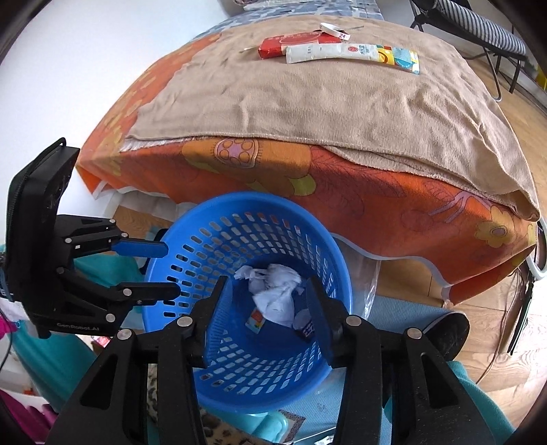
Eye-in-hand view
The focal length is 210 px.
Of the blue perforated basket @ [273, 219] and the small colourful wrapper @ [255, 322], which lies nearer to the camera?
=> The blue perforated basket is closest.
Compared with the long white tube-like package @ [352, 55], is the dark wrapper @ [307, 329] farther from the camera? (Y/N)
=> Y.
How far does the orange flowered sheet @ [376, 191] lie from the point of view of this shot? A rough figure will do.
=> 7 in from the camera.
